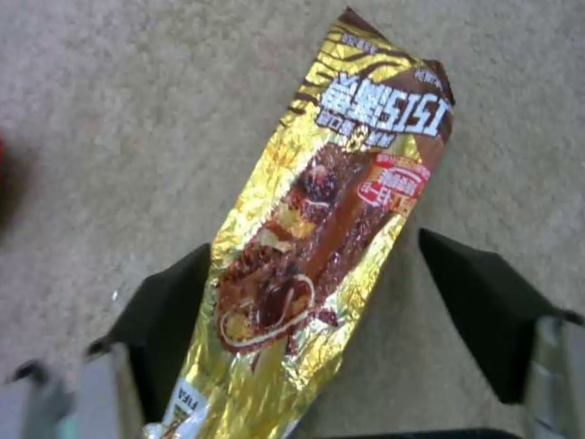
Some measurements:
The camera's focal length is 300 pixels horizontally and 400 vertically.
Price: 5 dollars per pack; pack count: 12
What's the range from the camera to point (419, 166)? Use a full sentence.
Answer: From the lens, point (419, 166) is about 13 centimetres away.
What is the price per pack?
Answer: 5 dollars
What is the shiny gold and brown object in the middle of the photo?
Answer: It is a snack wrapper with printed lettering and food pictures on it.
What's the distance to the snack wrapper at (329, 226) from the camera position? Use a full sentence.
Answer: In camera coordinates, the snack wrapper at (329, 226) has a depth of 13 centimetres.
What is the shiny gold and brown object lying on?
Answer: It is lying on a speckled, greyish-beige surface.
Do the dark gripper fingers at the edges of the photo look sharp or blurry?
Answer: They look blurry.
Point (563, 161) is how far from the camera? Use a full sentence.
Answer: Point (563, 161) has a depth from the camera of 14 centimetres.
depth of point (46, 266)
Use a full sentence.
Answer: In this image, the depth of point (46, 266) is roughly 16 centimetres.
